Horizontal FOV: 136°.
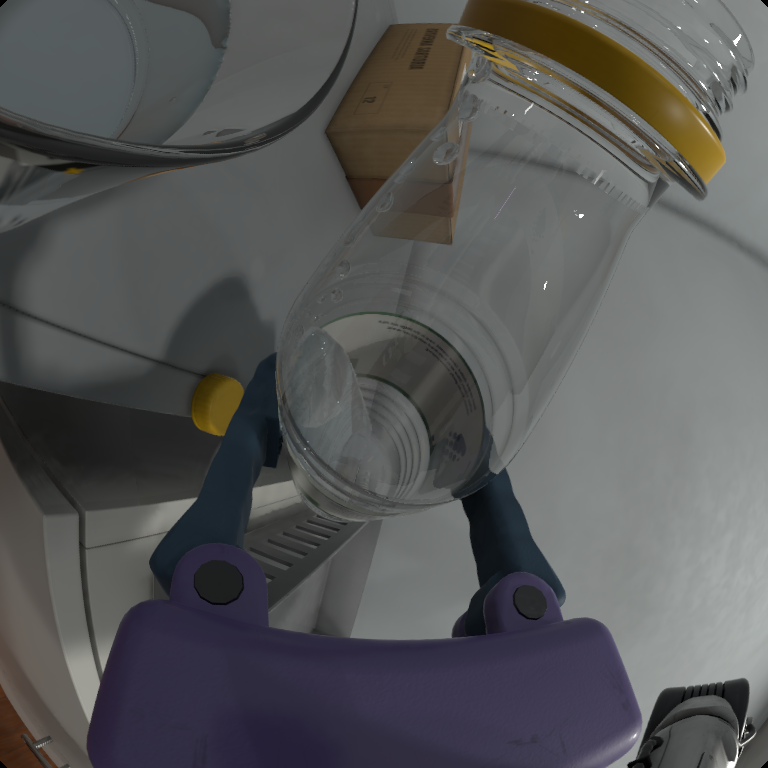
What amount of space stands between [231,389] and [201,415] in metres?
0.021

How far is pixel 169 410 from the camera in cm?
12.7

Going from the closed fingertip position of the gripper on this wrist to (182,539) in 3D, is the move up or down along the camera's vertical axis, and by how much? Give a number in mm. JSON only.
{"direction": "down", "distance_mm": 23}

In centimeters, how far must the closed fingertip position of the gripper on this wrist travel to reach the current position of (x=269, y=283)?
10.7

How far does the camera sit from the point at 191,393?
140mm

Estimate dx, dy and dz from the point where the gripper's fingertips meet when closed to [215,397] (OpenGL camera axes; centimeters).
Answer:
(-7.5, 0.2, -0.6)

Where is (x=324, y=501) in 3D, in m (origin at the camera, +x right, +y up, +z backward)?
(-0.017, -0.035, -0.090)

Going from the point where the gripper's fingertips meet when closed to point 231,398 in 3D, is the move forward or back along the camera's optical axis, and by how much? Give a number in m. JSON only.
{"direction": "forward", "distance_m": 0.019}

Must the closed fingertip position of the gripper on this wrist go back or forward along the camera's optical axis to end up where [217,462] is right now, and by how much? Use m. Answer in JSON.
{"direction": "back", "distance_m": 0.063}

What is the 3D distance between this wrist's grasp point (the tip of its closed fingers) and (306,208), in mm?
152

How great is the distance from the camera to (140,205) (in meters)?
0.085

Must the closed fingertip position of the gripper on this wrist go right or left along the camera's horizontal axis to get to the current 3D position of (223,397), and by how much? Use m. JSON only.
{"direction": "left", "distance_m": 0.074}

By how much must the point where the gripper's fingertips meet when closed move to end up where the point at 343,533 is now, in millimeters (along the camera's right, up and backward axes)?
(-29, -121, -125)

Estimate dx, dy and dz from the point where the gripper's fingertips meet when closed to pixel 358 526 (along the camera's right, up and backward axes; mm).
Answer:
(-18, -128, -154)

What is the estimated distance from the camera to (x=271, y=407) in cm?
9.7

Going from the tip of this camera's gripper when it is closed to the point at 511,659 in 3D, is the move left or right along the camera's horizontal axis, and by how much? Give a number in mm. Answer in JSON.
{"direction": "right", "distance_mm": 25}

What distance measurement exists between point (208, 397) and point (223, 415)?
0.015m

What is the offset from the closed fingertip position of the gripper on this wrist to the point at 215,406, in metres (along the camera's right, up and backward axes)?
(-0.076, -0.002, -0.008)

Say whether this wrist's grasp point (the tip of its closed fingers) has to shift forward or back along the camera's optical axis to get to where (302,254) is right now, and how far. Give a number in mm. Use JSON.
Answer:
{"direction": "forward", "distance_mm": 76}
